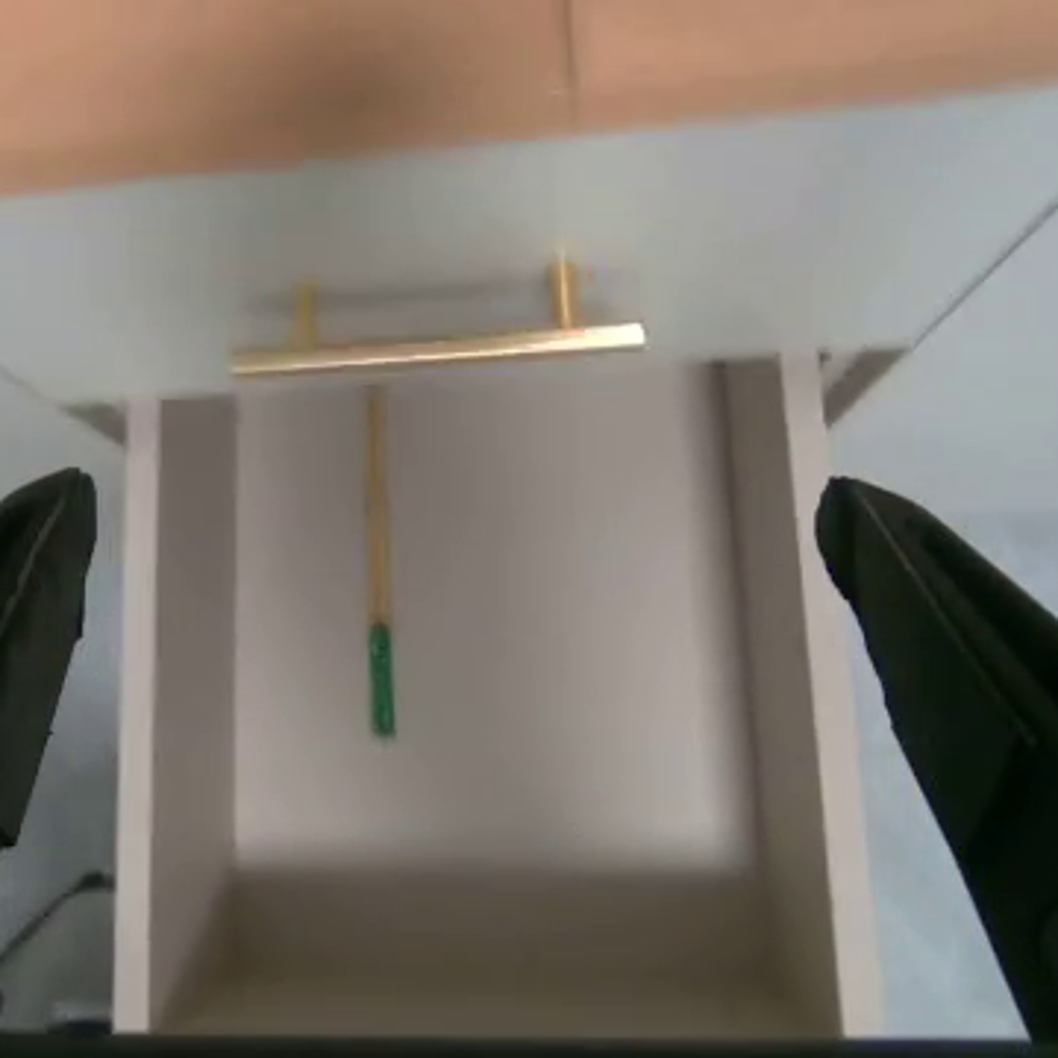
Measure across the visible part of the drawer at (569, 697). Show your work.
True size ≈ 35.5 cm
Edges: (124, 697), (850, 697)
Size in pixels = 850 − 124 = 726 px
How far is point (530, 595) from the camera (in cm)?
60.6
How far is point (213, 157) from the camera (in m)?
0.245
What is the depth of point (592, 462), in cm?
61.1
